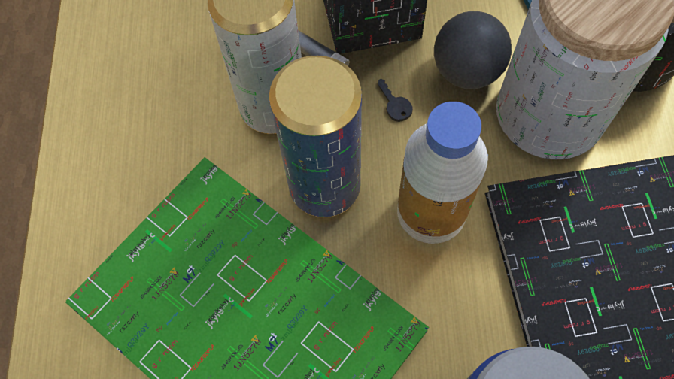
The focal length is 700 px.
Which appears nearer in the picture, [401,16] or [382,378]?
[382,378]

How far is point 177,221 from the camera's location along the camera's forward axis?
19.61 inches

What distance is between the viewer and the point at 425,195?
42.7cm

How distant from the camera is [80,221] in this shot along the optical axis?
1.680 feet

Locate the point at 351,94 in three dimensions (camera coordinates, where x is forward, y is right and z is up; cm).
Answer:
(39.4, 0.8, 5.4)

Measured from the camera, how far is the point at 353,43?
1.818ft

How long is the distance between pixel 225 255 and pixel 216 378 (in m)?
0.084

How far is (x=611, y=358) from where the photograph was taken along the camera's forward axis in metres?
0.449

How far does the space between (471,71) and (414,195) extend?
12.3 cm

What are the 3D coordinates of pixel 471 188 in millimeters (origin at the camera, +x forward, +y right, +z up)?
(419, 81, 1)

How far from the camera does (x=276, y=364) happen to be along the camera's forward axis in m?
0.456

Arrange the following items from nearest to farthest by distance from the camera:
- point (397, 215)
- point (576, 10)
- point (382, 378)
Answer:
point (576, 10) < point (382, 378) < point (397, 215)

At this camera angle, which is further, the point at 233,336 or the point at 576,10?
the point at 233,336

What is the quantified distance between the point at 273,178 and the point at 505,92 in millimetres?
181

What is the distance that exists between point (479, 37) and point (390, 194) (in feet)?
0.426

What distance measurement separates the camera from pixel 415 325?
0.464 metres

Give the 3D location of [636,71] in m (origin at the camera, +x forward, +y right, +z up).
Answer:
(0.415, 0.178, 0.071)

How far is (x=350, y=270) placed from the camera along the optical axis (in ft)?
1.576

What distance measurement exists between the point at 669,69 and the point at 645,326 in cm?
19.2

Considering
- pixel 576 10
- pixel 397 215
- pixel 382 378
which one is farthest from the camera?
pixel 397 215

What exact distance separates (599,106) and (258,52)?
0.220 metres

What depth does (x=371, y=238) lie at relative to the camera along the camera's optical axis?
1.642 feet

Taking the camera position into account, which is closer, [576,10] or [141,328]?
[576,10]
